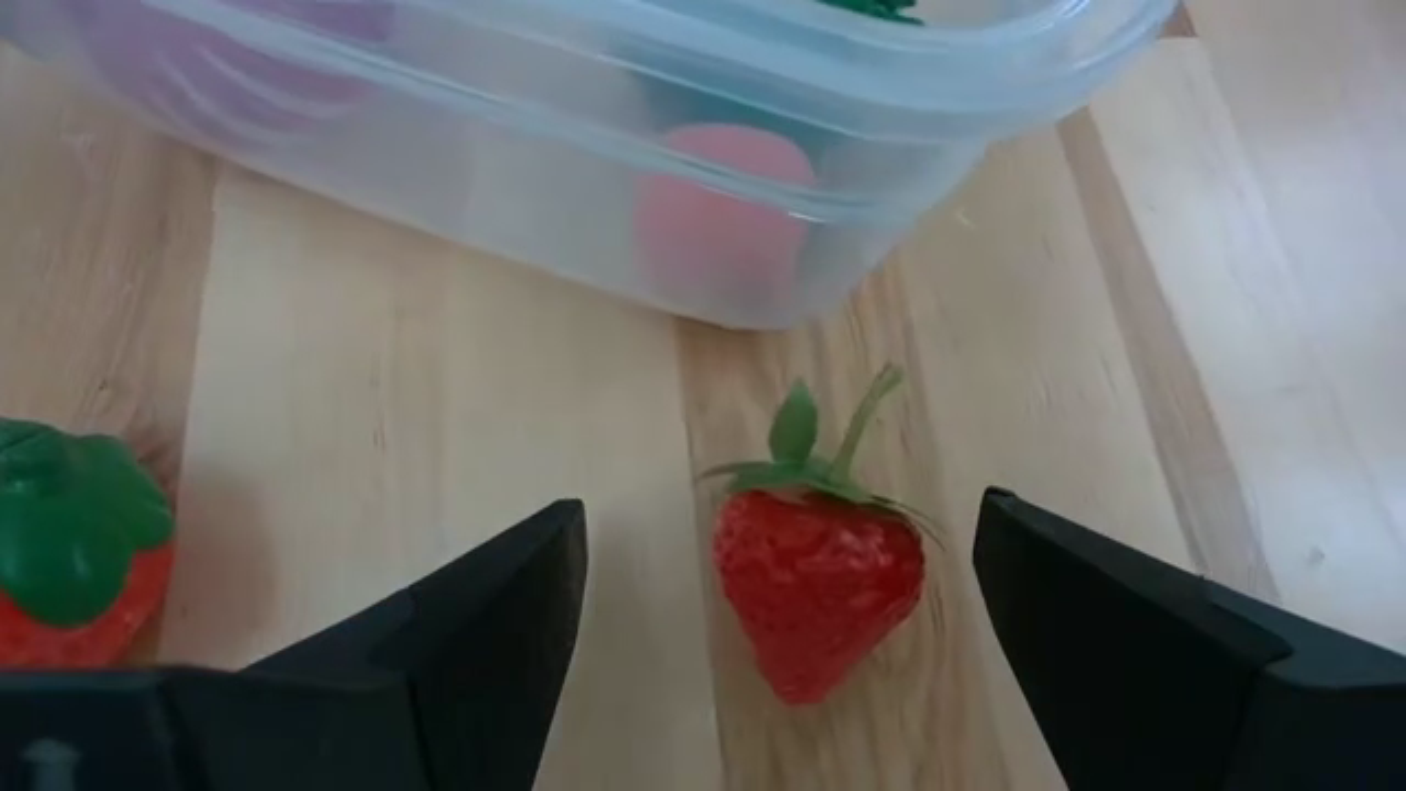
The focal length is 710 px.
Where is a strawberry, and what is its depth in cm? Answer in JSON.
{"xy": [818, 546], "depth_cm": 10.1}
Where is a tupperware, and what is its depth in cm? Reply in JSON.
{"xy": [695, 152], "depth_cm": 7.1}
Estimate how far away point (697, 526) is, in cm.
12.4
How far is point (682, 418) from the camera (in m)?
0.131
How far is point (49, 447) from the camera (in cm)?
9.3
